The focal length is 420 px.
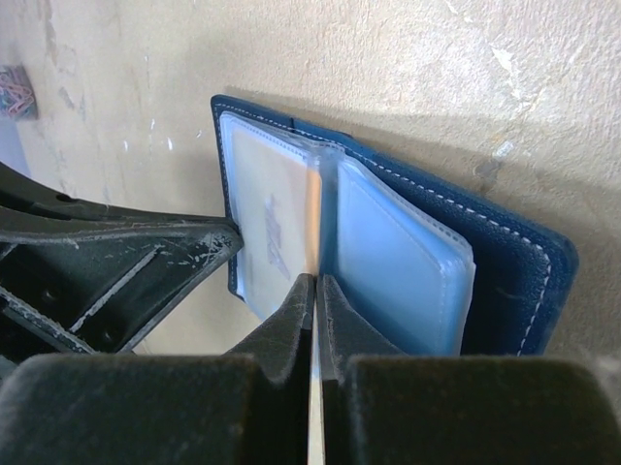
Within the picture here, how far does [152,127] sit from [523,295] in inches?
8.99

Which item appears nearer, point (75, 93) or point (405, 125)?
point (405, 125)

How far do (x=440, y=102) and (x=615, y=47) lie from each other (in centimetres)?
4.1

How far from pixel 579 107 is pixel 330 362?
7.6cm

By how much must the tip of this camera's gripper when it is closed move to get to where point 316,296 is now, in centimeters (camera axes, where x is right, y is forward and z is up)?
(0.0, -2.5, -0.1)

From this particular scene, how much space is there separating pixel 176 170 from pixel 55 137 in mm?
271

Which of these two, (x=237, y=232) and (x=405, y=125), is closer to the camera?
(x=405, y=125)

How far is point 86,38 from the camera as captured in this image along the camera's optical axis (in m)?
0.296

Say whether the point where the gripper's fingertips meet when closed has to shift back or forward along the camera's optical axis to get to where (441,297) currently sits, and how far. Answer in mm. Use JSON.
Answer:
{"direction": "back", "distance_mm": 49}

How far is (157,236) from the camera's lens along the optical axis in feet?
0.579

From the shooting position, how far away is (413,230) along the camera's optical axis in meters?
0.105

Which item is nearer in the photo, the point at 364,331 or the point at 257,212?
the point at 364,331

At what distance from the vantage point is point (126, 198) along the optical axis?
32.5cm

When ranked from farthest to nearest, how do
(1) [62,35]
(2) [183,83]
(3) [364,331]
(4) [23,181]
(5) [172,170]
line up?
(1) [62,35], (5) [172,170], (2) [183,83], (4) [23,181], (3) [364,331]

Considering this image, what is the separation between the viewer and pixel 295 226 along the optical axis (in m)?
0.147

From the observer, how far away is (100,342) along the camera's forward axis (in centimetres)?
18.7

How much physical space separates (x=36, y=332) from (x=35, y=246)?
3.6cm

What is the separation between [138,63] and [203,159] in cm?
7.9

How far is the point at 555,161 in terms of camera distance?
0.316 feet

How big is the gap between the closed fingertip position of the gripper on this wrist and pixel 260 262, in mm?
38

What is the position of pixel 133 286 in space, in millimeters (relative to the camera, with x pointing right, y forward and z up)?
(-77, 185, -24)

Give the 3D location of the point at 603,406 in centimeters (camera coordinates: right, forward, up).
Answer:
(2.3, 3.2, -1.3)

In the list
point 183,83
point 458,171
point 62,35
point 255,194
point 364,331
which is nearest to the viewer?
point 364,331

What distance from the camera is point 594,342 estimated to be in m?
0.101

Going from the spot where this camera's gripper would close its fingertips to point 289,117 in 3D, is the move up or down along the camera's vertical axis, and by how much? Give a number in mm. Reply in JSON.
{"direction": "up", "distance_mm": 59}

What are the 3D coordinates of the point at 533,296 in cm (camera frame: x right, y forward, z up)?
(5.1, 9.4, -1.5)

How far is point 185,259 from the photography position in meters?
0.184
